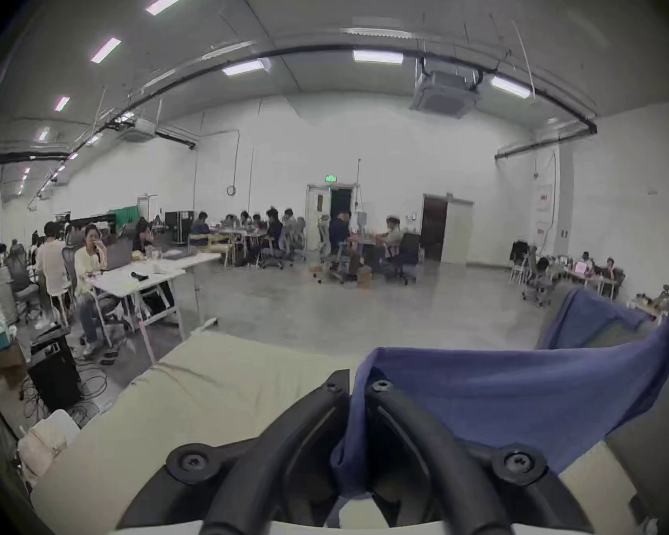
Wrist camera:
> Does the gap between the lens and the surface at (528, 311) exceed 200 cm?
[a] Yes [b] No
a
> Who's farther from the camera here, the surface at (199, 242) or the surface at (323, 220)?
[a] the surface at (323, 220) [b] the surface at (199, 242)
b
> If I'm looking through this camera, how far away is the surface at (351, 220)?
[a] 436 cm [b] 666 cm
b
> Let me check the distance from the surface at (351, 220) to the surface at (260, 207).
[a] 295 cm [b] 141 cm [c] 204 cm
a
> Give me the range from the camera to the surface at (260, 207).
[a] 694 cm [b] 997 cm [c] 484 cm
a
